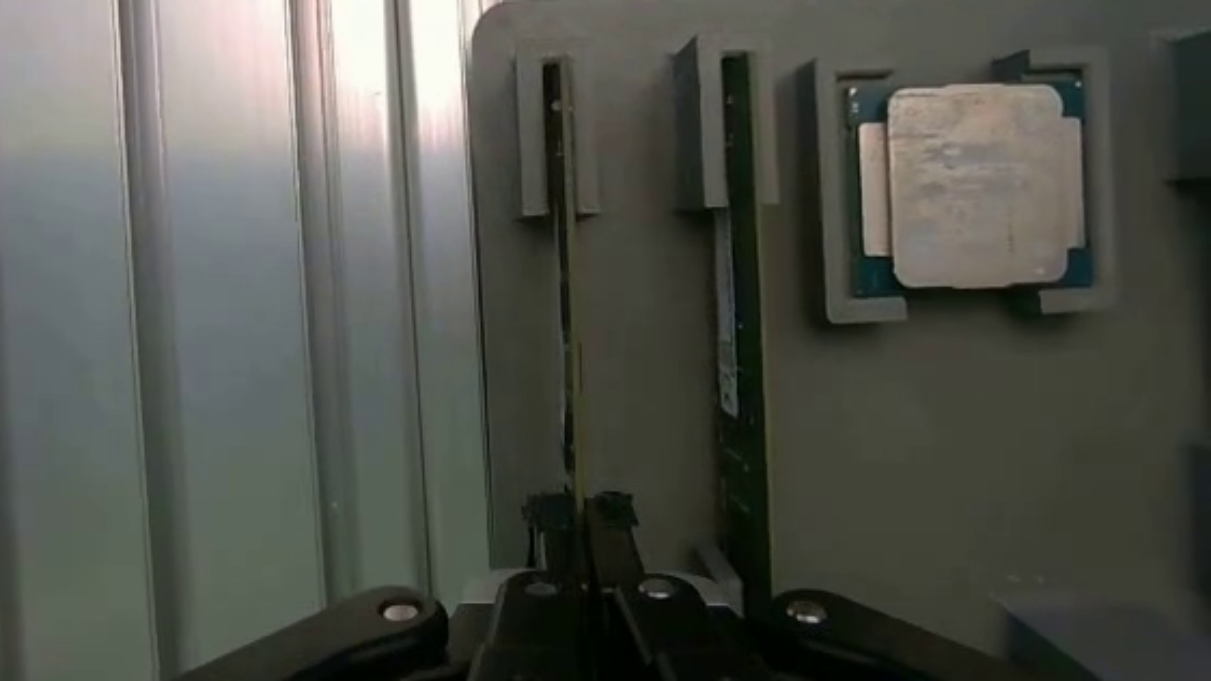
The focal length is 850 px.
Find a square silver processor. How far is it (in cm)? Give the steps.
Position in the image: (983, 156)
Edges: (981, 84), (987, 286)
Apparent span = sqrt((987 - 981)^2 + (286 - 84)^2) = 202 px
Actual span: about 4.3 cm
Distance = focal length * actual span / apparent span = 850 * 4.3 / 202 = 18.1 cm
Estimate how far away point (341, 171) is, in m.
0.197
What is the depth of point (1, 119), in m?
0.195
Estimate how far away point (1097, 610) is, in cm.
19.0
